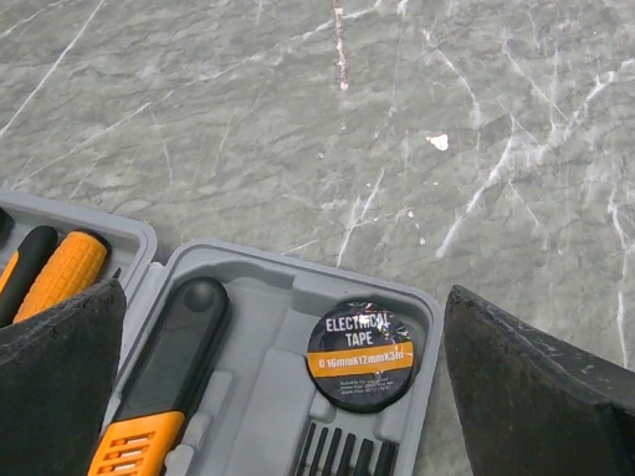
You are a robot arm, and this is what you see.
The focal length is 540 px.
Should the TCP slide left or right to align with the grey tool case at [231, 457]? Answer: left
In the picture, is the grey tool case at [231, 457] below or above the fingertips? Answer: below
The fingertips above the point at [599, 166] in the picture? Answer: no
